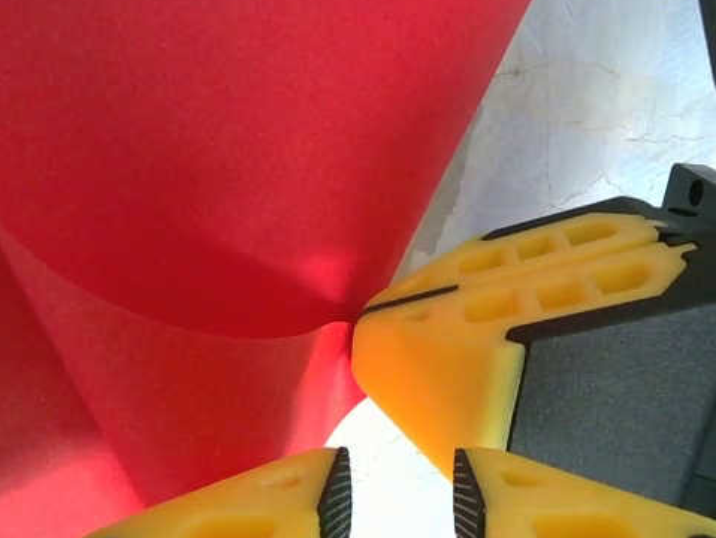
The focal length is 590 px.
In this picture, how far from the camera is pixel <372, 206>? Spell it out.
twelve centimetres
Guess how far pixel <642, 532> is from the lens. Spell it out.
six centimetres
Is pixel <85, 348> less than 17 centimetres out from the lens? Answer yes or no.
yes
Depth of pixel <585, 447> from the viewer? Spell it out.
ten centimetres
